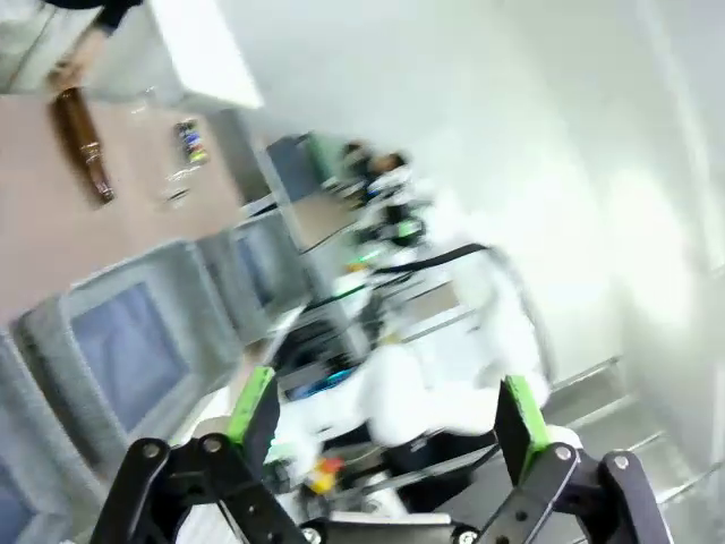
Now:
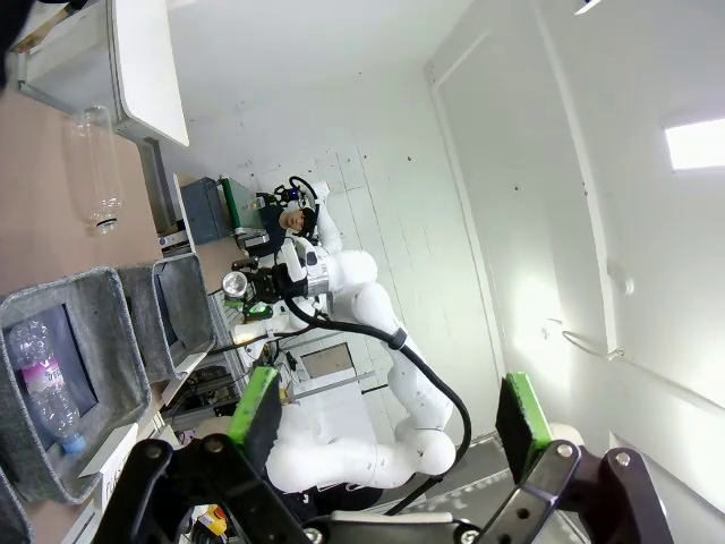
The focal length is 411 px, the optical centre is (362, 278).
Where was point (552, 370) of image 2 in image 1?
[660, 294]
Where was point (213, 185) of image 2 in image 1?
[296, 142]
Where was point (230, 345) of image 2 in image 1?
[330, 298]
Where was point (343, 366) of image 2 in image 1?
[449, 305]
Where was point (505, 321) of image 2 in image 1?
[610, 246]
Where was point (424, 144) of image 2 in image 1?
[503, 71]
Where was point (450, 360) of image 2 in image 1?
[558, 291]
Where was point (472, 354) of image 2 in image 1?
[580, 282]
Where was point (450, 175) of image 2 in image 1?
[535, 99]
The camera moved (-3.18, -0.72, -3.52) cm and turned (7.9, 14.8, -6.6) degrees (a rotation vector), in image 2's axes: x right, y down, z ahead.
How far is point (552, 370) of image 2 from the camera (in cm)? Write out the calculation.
In image 1: (660, 294)
Lens distortion: too large to triangulate
Depth by eye ≈ 277.7 cm
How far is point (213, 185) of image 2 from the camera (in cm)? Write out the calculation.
In image 1: (296, 142)
Lens distortion: too large to triangulate
Depth by eye ≈ 184.4 cm
